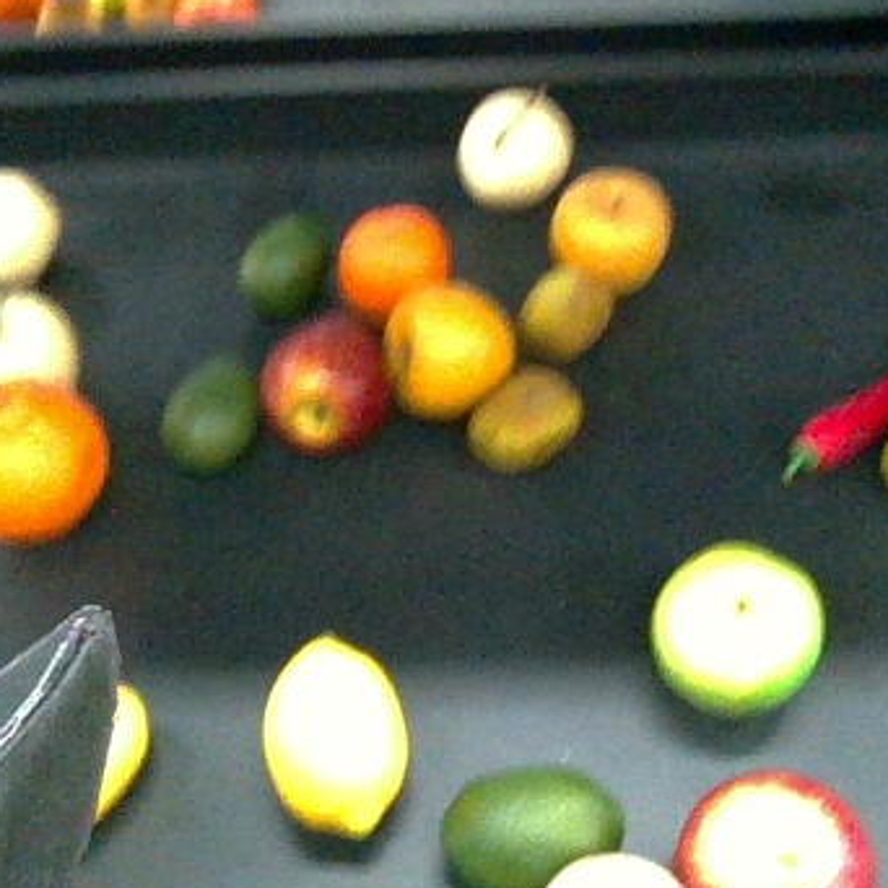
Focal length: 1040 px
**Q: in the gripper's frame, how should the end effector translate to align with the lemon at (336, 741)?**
left by 5.9 cm, then down by 30.4 cm

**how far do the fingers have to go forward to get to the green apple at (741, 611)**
32.0 cm

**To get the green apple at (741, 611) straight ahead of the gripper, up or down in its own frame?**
down

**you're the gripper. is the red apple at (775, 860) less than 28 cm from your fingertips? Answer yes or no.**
no

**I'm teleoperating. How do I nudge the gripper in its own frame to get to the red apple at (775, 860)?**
right by 12.9 cm, then down by 30.5 cm, then forward by 20.3 cm

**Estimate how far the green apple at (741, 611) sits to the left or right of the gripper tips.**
right by 13.8 cm

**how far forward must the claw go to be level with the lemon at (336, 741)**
26.7 cm

